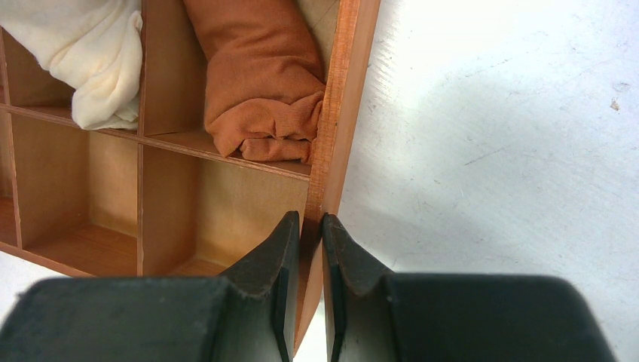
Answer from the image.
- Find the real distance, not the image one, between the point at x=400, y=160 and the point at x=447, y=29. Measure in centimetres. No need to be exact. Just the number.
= 6
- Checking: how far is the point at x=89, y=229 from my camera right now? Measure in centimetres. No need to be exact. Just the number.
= 22
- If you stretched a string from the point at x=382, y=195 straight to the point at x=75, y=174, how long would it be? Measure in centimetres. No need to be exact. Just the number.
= 19
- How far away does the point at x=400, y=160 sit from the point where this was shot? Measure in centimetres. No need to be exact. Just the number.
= 17
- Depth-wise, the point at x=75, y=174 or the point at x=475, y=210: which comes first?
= point at x=475, y=210
